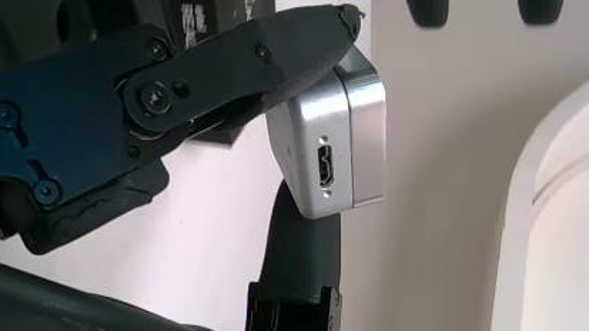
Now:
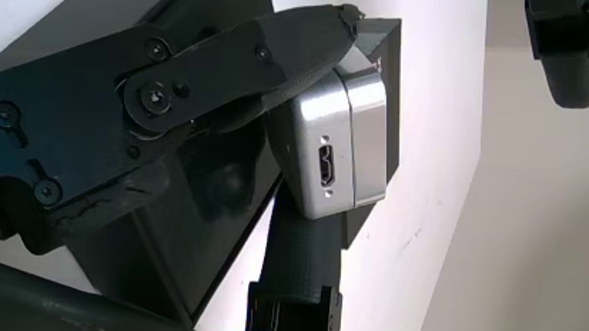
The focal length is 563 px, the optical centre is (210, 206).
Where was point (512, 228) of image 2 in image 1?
[401, 147]
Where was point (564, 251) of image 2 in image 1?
[444, 166]
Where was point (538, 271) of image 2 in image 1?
[422, 185]
